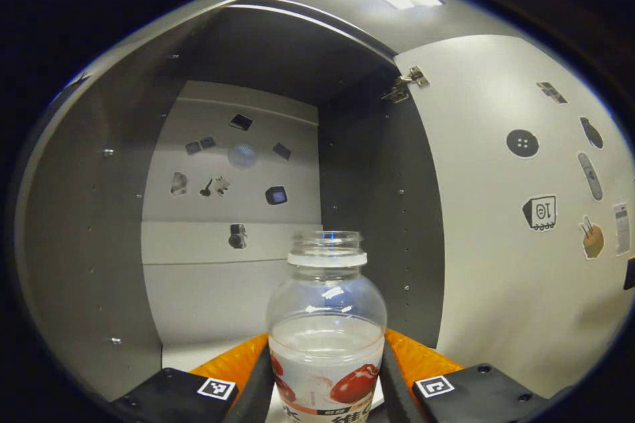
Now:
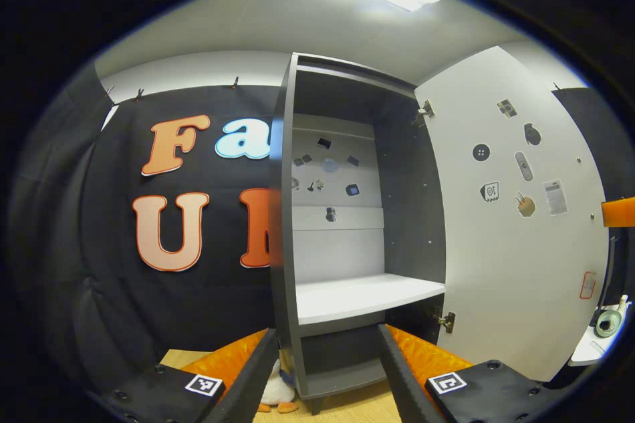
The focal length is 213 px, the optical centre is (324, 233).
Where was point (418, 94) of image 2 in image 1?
[399, 62]
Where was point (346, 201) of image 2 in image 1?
[264, 213]
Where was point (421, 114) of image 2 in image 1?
[404, 83]
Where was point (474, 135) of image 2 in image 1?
[507, 115]
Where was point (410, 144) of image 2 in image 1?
[378, 127]
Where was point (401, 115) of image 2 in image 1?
[366, 91]
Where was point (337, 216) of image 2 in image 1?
[247, 240]
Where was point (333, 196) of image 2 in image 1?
[242, 204]
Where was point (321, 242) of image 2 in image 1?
[220, 283]
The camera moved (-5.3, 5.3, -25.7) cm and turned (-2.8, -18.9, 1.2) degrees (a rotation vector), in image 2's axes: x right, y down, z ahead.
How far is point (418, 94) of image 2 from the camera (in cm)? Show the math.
In image 1: (399, 62)
Lens distortion: too large to triangulate
Depth by eye ≈ 45.0 cm
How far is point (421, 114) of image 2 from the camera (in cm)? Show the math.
In image 1: (404, 83)
Lens distortion: too large to triangulate
Depth by eye ≈ 46.0 cm
